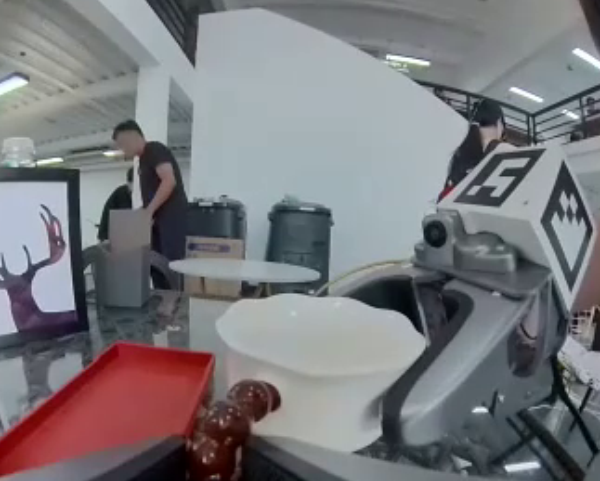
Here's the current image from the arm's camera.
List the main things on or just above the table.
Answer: Red tray, white bowl, brown round objects, framed deer picture, grey box, grey gripper
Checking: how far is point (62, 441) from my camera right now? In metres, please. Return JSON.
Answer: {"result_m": 0.10}
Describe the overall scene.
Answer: A robot gripper with a small camera and a marker block is at a dark, shiny table, next to a white bowl with a wavy rim and a red tray. Shiny brown round objects are held between the jaws at the bottom. Behind the table are people, dark bins and a white wall in a large indoor space with ceiling lights.
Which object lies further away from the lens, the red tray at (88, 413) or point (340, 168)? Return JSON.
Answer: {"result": "point (340, 168)"}
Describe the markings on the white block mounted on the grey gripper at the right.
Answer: The white block has black square markers with blocky white patterns inside them.
